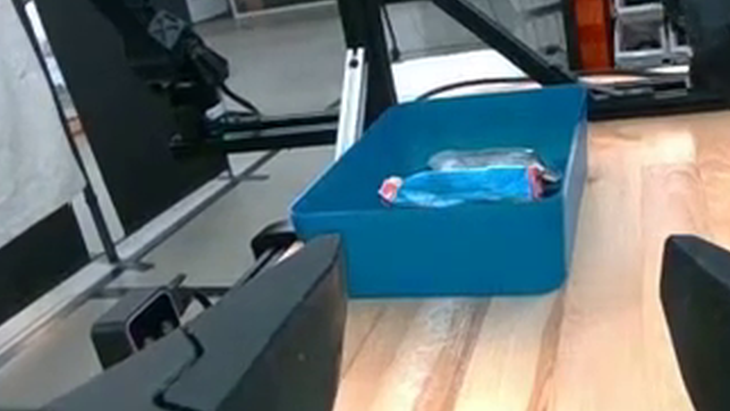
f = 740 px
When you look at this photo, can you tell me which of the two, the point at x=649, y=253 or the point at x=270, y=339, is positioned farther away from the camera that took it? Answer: Comparing the point at x=649, y=253 with the point at x=270, y=339, the object at greater depth is the point at x=649, y=253.
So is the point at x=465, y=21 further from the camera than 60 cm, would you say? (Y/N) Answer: Y
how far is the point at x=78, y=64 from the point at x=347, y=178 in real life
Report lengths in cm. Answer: The straight-line distance between the point at x=347, y=178 and the point at x=78, y=64 is 248.8 cm.
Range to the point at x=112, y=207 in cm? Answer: The point at x=112, y=207 is at a depth of 294.7 cm.
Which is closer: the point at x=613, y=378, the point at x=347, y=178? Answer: For the point at x=613, y=378 versus the point at x=347, y=178, closer to the camera is the point at x=613, y=378.
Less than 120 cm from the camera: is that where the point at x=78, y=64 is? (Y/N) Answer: N
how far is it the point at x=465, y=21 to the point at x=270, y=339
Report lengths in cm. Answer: The actual distance between the point at x=465, y=21 and the point at x=270, y=339 is close to 70.8 cm.
